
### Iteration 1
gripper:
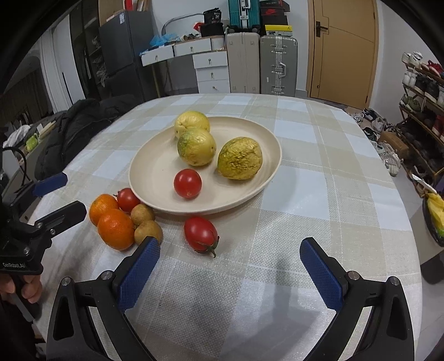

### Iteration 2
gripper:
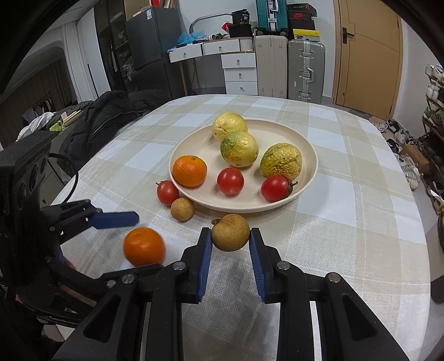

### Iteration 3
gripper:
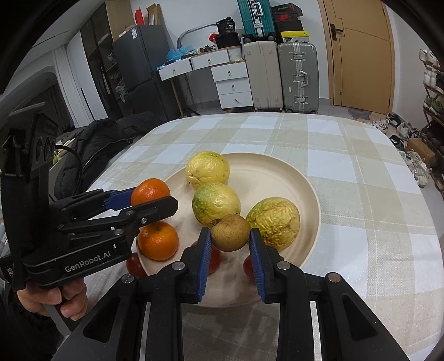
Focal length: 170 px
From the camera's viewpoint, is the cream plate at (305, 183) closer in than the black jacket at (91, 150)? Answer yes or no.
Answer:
Yes.
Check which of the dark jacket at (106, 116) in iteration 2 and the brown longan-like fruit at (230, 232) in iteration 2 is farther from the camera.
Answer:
The dark jacket.
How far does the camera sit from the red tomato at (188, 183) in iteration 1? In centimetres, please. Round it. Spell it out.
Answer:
Seventeen centimetres.
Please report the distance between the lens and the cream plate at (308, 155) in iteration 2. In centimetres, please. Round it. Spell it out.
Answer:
Twenty-one centimetres.
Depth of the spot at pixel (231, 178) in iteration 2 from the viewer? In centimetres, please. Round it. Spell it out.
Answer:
Eighteen centimetres.
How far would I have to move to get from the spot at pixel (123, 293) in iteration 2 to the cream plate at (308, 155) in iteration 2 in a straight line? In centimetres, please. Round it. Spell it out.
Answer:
Twenty-four centimetres.
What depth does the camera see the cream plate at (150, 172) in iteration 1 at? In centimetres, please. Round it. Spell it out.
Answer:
Twenty-two centimetres.
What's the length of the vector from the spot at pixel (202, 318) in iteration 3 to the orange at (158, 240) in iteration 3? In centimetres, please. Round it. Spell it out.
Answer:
Eight centimetres.
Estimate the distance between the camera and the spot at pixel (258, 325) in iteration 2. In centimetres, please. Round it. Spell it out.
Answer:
Ten centimetres.
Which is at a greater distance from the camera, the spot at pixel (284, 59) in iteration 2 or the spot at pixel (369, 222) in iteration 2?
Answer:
The spot at pixel (284, 59) in iteration 2.
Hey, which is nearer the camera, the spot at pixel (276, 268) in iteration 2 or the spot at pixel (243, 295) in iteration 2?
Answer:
The spot at pixel (276, 268) in iteration 2.
